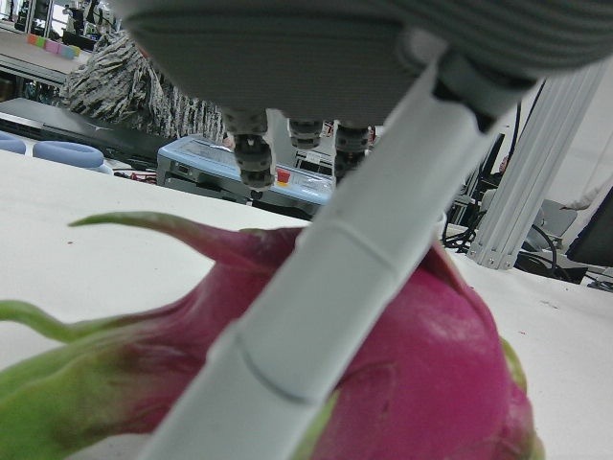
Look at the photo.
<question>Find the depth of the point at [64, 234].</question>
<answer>roughly 30.8 cm</answer>
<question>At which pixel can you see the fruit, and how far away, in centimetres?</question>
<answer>[430, 383], 10.4 cm</answer>
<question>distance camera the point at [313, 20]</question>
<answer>roughly 7.5 cm</answer>
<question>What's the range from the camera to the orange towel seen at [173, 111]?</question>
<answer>orange towel not visible</answer>
